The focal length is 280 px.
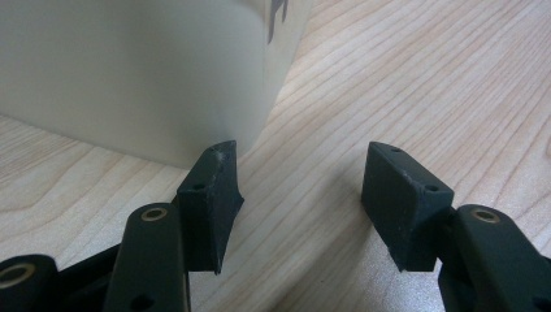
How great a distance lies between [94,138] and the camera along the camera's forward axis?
11.4 cm

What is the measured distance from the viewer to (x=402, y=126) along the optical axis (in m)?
0.12

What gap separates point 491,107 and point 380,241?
3.41 inches

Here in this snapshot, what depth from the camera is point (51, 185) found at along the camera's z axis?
11.1 cm

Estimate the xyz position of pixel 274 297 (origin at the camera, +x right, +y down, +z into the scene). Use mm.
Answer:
(0, 46, 93)

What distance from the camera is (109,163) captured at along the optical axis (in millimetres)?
116

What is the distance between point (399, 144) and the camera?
119 millimetres

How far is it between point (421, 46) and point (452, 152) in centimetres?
6.4

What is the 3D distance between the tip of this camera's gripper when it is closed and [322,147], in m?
0.02

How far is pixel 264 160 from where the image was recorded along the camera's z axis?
116mm

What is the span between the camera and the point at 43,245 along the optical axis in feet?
0.33

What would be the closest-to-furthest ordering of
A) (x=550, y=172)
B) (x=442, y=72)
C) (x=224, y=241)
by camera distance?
(x=224, y=241)
(x=550, y=172)
(x=442, y=72)

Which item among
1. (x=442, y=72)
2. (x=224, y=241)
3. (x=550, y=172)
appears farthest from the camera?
(x=442, y=72)

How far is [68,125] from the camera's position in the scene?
11.2 centimetres

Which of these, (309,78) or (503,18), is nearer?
(309,78)

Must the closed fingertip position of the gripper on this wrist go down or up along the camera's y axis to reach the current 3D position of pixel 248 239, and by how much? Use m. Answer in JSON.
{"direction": "down", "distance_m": 0.023}

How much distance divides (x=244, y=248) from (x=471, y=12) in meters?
0.18

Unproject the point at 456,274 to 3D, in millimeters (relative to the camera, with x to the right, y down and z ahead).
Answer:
(42, 28, 65)

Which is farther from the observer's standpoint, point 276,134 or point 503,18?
point 503,18

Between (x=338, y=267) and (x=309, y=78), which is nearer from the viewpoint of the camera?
(x=338, y=267)

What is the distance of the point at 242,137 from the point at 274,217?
3.2cm

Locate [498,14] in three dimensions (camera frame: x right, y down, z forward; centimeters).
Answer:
(12.7, -8.1, 15.9)

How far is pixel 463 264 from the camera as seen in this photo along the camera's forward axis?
0.06 meters

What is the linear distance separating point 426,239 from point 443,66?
0.11 metres

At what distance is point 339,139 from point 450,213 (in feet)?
0.19

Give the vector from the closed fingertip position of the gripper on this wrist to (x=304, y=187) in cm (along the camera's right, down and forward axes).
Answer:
(0.2, 0.5, -0.3)

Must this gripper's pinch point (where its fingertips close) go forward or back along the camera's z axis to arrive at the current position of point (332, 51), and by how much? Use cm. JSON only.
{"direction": "forward", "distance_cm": 3.2}
